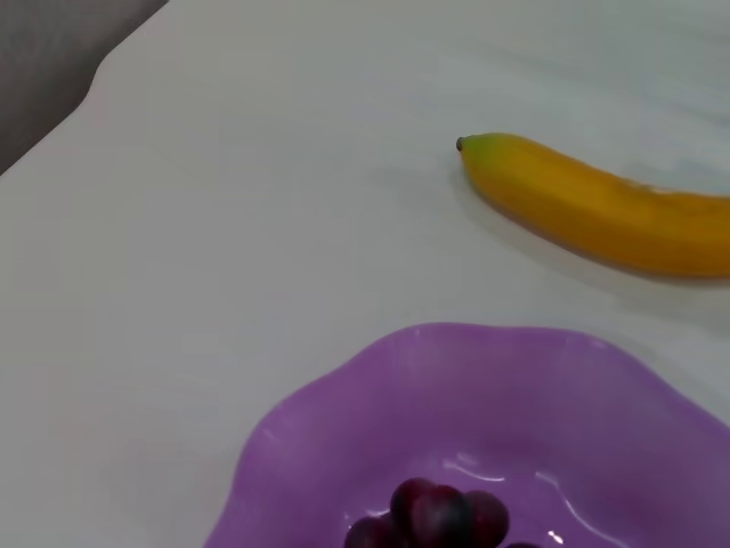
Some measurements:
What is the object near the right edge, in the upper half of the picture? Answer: A yellow banana
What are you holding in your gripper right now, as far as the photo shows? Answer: Nothing visible
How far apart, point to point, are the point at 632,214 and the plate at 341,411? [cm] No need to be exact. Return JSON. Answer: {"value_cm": 17}
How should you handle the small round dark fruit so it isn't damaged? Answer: Grip gently, without squeezing
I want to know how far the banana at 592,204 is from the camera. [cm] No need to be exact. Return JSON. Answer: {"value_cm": 35}
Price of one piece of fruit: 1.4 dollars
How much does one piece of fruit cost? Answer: One piece of fruit costs 1.4 dollars.
